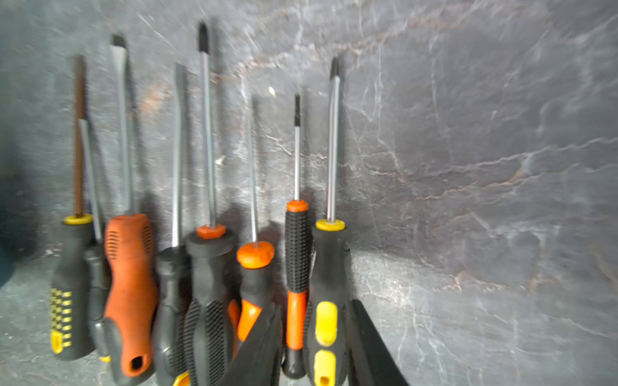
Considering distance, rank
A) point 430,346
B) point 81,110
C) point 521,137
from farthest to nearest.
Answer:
point 81,110 → point 430,346 → point 521,137

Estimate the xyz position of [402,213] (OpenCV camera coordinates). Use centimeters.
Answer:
(4.6, 0.9, 11.7)

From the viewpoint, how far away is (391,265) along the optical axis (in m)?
0.124

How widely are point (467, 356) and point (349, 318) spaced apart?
0.252ft

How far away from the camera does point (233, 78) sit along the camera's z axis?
0.415 ft

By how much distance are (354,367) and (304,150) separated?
91 mm

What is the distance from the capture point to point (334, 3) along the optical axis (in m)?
0.108

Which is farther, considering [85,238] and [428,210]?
[85,238]

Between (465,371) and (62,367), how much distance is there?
320 millimetres

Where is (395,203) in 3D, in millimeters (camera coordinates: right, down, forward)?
(43, 5, 117)

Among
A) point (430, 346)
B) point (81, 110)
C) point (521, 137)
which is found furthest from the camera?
point (81, 110)

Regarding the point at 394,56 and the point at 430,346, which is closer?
the point at 394,56

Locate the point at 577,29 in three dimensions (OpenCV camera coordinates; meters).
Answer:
(0.103, -0.058, 0.088)

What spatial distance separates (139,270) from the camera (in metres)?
0.147

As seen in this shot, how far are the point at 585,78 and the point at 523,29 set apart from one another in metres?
0.030

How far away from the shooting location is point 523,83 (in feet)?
0.313

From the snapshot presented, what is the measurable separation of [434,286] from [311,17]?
13.8 cm

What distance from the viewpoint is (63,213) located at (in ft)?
0.588

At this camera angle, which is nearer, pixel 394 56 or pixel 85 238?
pixel 394 56

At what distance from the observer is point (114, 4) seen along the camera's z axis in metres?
0.137

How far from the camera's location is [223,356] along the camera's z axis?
0.431 ft

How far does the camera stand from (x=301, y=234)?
12.1cm

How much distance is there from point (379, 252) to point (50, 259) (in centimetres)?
25.5
